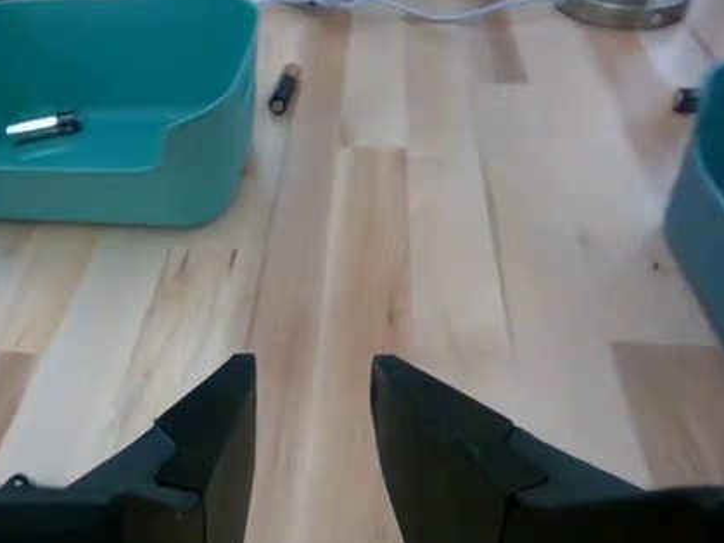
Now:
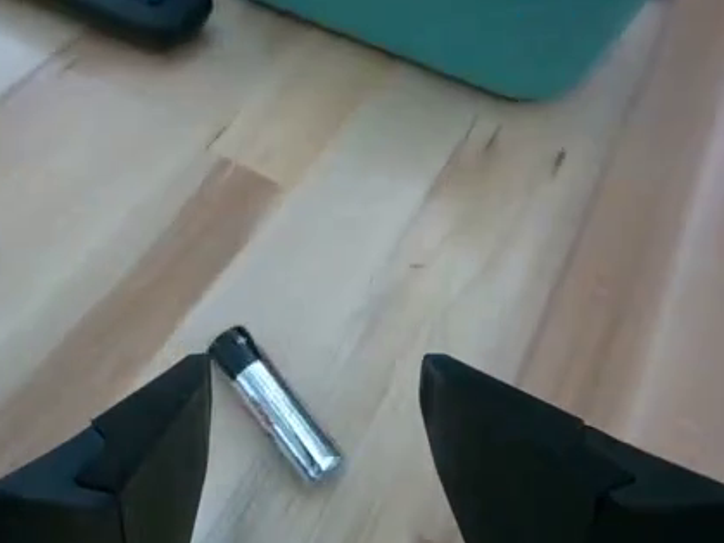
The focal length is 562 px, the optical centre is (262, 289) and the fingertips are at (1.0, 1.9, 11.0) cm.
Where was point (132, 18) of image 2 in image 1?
out of view
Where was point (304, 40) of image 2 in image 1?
[35, 235]
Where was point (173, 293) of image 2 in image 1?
out of view
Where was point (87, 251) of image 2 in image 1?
out of view
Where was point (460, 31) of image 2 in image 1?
[129, 200]
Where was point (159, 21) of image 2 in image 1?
out of view
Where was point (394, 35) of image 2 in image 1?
[92, 213]
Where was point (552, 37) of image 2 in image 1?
[184, 186]
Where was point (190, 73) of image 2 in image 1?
out of view
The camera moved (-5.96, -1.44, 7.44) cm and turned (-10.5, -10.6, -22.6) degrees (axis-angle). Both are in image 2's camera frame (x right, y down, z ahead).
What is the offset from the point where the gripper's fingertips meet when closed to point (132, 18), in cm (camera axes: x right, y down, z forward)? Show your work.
In image 1: out of view, so can't triangulate
Depth by eye ≈ 23.7 cm
Right of the camera = (x - centre x) · depth / focal length = (132 - 262) · 23.7 / 562 = -5.5 cm
Down from the camera = (y - centre y) · depth / focal length = (18 - 289) · 23.7 / 562 = -11.4 cm
From the fingertips = (right, down, depth) - fingertips = (-5.5, -11.4, 23.7) - (1.0, 1.9, 11.0) = (-6.5, -13.3, 12.7) cm
Would closing now pinch that exact spot? no
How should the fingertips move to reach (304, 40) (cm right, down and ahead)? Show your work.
In image 1: (35, 235)
Lens distortion: small
Corrected for the turn = (35, 235) rotated by (10.5, 10.6, 22.6) degrees = (196, 72)
Disparity in x = 196 - 304 = -108 px
Pixels from centre = 196 - 262 = -66 px
Depth = (focal length · move right - pixels from centre · move ahead) / disparity = (562 · (-5.96) - (-66) · 7.44) / (-108) = (-3349.52 - (-491.04)) / (-108) = -2858.48 / (-108) = 26.5 cm
Right of the camera = (x - centre x) · depth / focal length = (304 - 262) · 26.5 / 562 = 2.0 cm
Down from the camera = (y - centre y) · depth / focal length = (40 - 289) · 26.5 / 562 = -11.7 cm
From the fingertips = (right, down, depth) - fingertips = (2.0, -11.7, 26.5) - (1.0, 1.9, 11.0) = (1.0, -13.6, 15.5) cm
Would closing now pinch that exact spot? no
